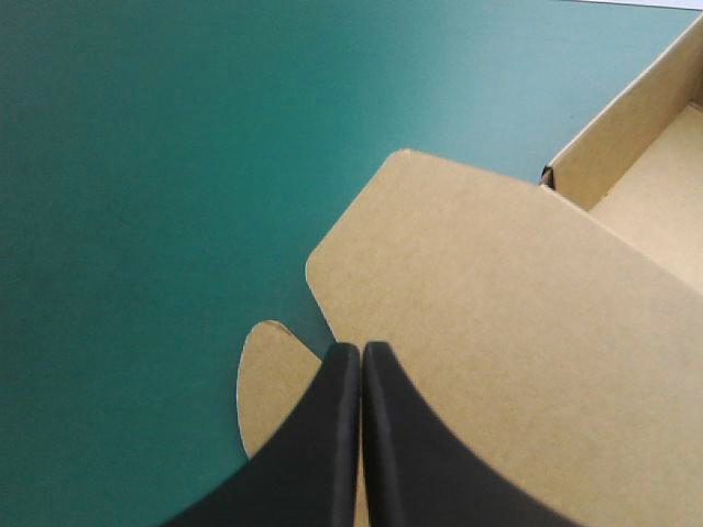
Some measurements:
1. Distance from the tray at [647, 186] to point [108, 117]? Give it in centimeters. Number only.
51.1
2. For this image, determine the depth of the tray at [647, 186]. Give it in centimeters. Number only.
43.8
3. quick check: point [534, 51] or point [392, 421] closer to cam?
point [392, 421]
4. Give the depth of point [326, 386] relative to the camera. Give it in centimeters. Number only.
9.8
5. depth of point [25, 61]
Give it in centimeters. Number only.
61.3
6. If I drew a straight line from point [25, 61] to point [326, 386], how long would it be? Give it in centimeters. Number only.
68.0
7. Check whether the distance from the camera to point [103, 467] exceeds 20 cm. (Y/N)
Y
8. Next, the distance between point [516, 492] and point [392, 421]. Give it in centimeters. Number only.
2.3
